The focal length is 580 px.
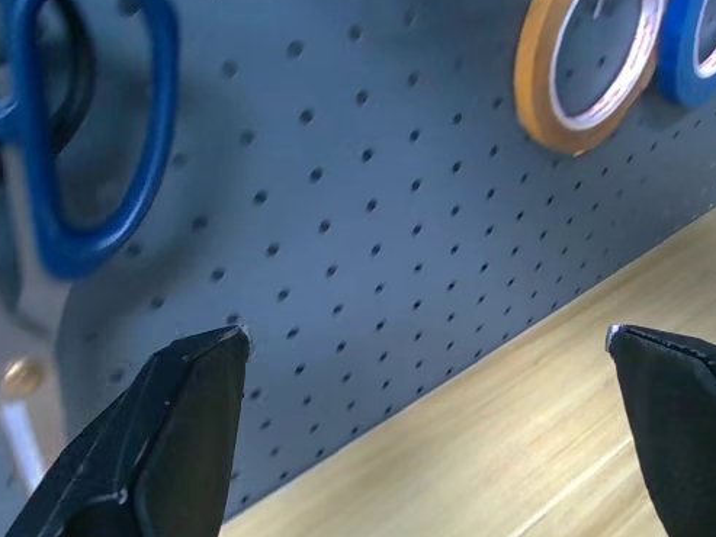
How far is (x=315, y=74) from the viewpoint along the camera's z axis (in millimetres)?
204

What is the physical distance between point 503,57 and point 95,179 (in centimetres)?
17.3

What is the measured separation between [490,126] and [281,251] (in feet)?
0.379

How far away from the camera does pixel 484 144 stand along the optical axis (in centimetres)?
27.1

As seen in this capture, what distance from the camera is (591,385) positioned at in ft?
1.128

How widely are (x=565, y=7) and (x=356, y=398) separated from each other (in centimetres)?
21.6

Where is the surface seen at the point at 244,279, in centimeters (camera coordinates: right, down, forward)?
(-4.5, 0.5, 23.0)

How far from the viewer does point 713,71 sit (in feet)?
1.109

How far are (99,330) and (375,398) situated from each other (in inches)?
6.50

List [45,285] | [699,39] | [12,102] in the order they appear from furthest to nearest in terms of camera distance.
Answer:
[699,39] > [45,285] > [12,102]

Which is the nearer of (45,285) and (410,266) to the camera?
(45,285)

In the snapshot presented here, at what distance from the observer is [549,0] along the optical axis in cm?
24.4

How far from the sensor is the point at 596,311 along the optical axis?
38.8 cm

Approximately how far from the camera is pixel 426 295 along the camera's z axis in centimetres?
30.2

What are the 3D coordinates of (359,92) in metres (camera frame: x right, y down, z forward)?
(0.001, -0.067, 0.220)

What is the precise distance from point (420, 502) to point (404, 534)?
0.019m

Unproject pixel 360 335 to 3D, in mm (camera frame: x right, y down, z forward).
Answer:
(2, 34, 289)

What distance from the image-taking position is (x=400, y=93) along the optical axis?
9.01 inches

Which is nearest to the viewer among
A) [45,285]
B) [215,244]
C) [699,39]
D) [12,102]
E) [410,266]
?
[12,102]

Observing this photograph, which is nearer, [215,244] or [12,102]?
[12,102]

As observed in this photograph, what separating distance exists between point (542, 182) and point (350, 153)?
0.435 ft

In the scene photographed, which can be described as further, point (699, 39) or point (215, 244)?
point (699, 39)

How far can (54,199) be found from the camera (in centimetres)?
13.9
